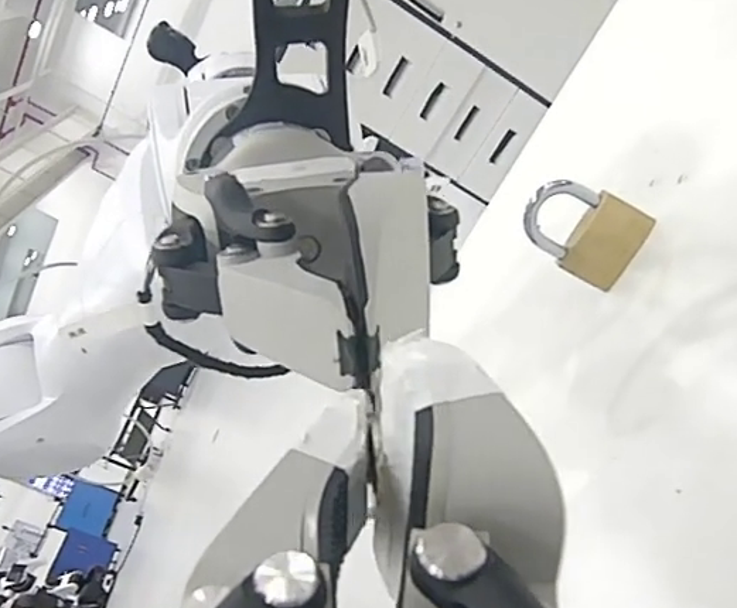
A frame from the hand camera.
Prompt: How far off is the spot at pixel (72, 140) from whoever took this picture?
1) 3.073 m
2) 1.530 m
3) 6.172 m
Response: 3)

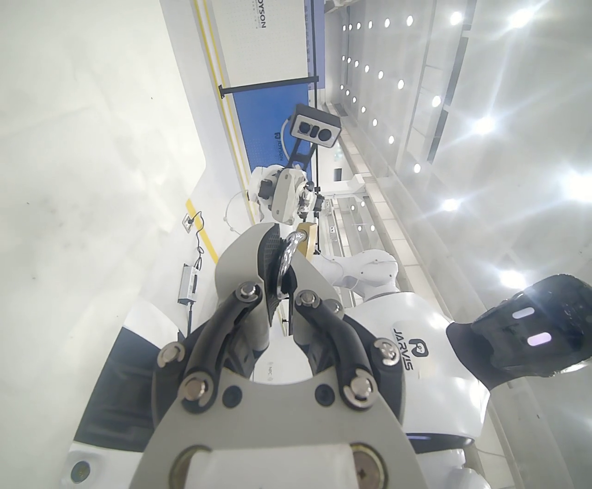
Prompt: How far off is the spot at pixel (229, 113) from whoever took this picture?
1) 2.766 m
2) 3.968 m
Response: 1)

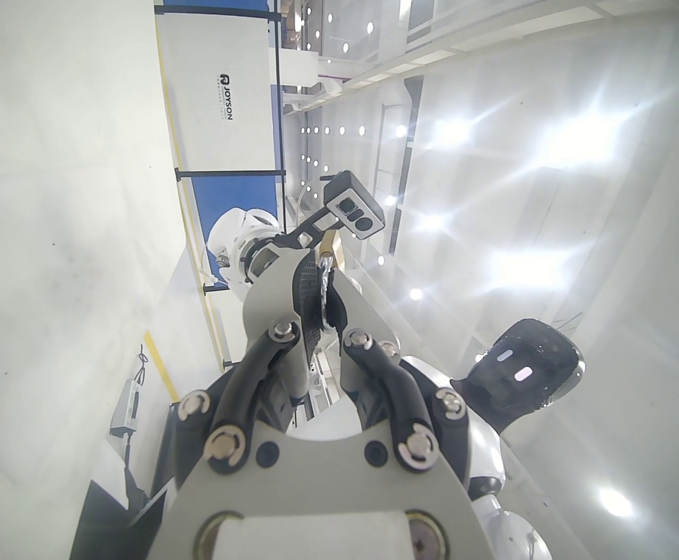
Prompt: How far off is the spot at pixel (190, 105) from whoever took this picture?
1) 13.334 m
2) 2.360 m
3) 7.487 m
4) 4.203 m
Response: 2)

